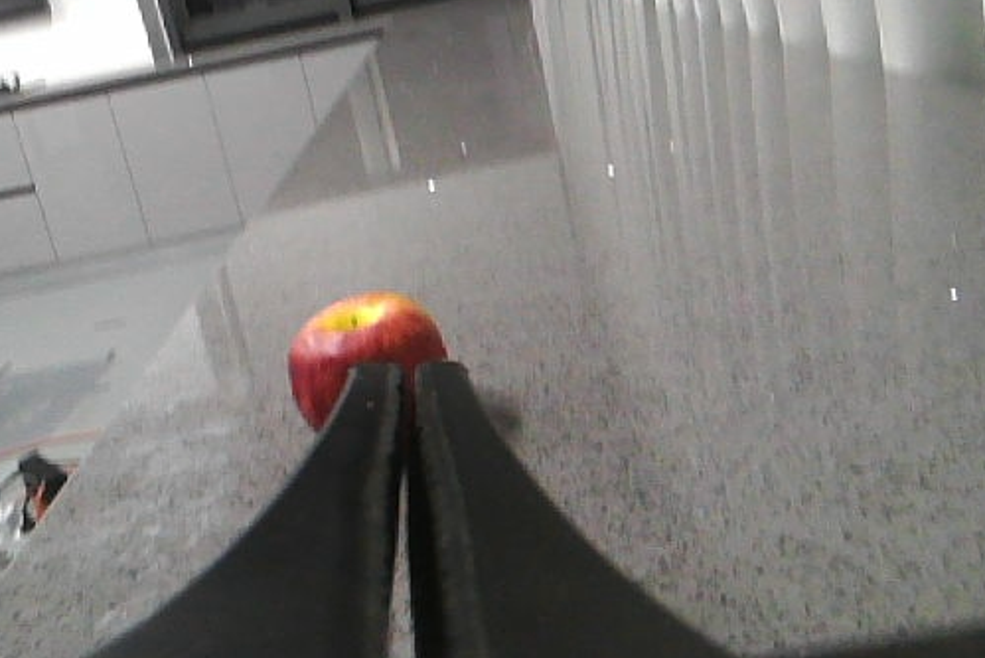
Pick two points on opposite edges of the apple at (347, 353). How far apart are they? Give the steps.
True span ≈ 6.7 cm
Edges: (291, 385), (425, 310)
Span in the image = √((425 − 291)² + (385 − 310)²) = 154 px
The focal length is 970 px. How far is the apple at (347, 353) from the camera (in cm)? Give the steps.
Depth = focal length × true span / span in the image = 970 × 6.7 / 154 = 42.2 cm
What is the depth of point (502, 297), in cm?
59.6
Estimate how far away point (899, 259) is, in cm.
52.4
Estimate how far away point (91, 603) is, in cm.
37.5
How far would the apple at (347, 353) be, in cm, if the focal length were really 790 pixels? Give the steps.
Depth = focal length × true span / span in the image = 790 × 6.7 / 154 = 34.4 cm
